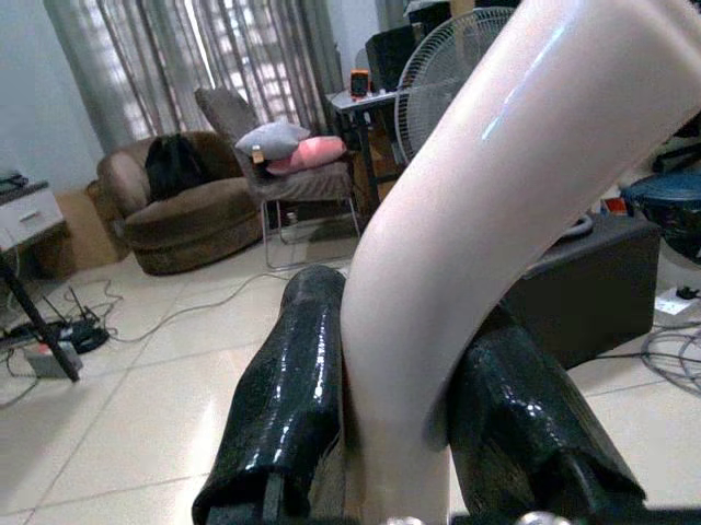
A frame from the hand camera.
Q: The spot at [571, 212] — depth?
A: 6.7 cm
Q: Estimate depth: the spot at [458, 61].
A: 92.6 cm
Q: Please tell me whether the spot at [196, 471] or the spot at [405, 383] is farther from the camera.
A: the spot at [196, 471]
Q: Along the viewing direction, how far away is the spot at [380, 407]?
A: 7.1 cm
Q: I want to know how far the spot at [663, 335] is from the camera.
A: 106.5 cm
Q: Say the depth of the spot at [492, 279].
A: 6.6 cm
